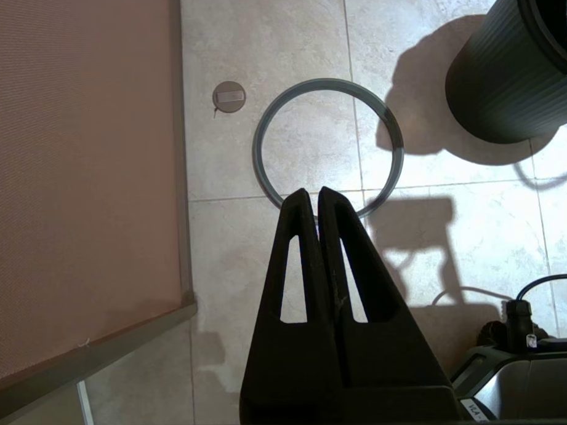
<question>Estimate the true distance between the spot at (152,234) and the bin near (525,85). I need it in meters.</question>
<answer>approximately 0.503 m</answer>
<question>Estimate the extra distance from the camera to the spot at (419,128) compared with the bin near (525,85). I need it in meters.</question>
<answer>approximately 0.210 m</answer>
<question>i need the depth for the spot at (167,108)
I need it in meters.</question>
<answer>approximately 0.599 m</answer>
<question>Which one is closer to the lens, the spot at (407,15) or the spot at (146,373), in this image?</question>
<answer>the spot at (146,373)</answer>
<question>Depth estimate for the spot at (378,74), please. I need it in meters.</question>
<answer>approximately 0.737 m</answer>
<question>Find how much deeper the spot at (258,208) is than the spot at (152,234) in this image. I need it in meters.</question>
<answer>approximately 0.186 m</answer>
